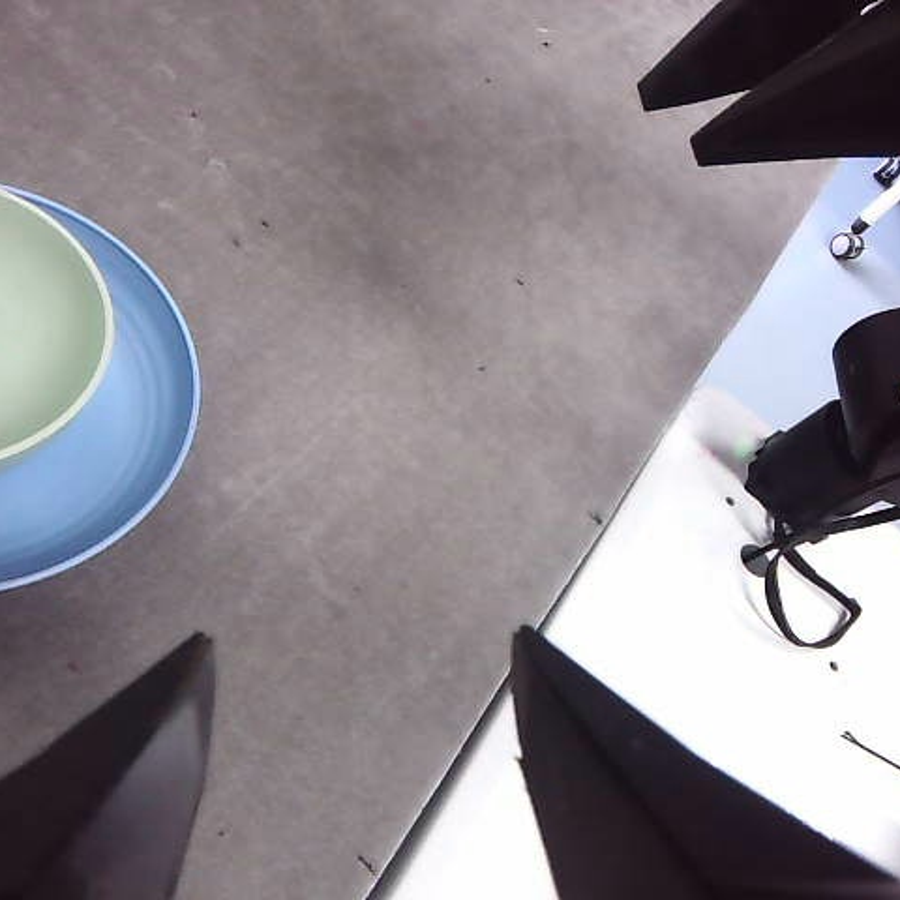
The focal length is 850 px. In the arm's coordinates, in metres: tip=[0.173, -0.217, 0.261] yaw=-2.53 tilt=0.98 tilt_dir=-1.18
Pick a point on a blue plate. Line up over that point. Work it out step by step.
Blue plate: at (12, 525)
Going straight down, the gripper lands at: (170, 878)
Error right in the image ≈ -0.076 m
Error up in the image ≈ 0.107 m
Image right, in the arm's axes = (cos(yaw), sin(yaw)) = (cos(-2.53), sin(-2.53)) = (-0.819, -0.574)
Image up, in the arm's axes = (-sin(yaw), cos(yaw)) = (0.574, -0.819)
Move = error right * image right + error up * image up = -0.076 * (-0.819, -0.574) + 0.107 * (0.574, -0.819) = (0.124, -0.044) m
Target = tip + move = (0.173, -0.217) + (0.124, -0.044) = (0.297, -0.261) m
Length of the move = sqrt(0.124^2 + (-0.044)^2) = 0.132 m
Lined up to begin with (within 0.02 m)? 0.132 >= 0.02, so no
